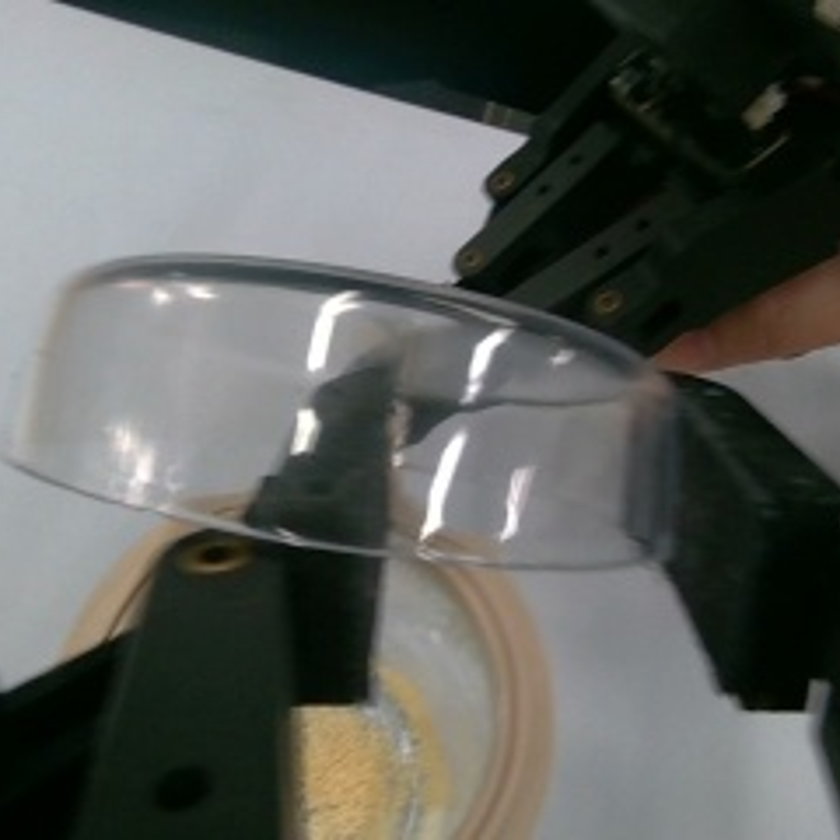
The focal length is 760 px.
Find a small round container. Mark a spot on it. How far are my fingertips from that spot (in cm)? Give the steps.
Where the fingertips would meet: pixel (512, 433), depth ≈ 11.2 cm
Small round container: pixel (404, 411), depth ≈ 8.2 cm
Ahead = object depth - fingertip depth = 8.2 - 11.2 = -3.0 cm
Right of the fingertips ≈ -1.4 cm
Down from the fingertips ≈ -0.3 cm
Distance = sqrt(ahead^2 + right^2 + down^2) = sqrt((-3.0)^2 + (-1.4)^2 + (-0.3)^2) = 3.3 cm
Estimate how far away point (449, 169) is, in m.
0.34
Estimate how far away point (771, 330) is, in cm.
17.8
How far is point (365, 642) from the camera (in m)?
0.08
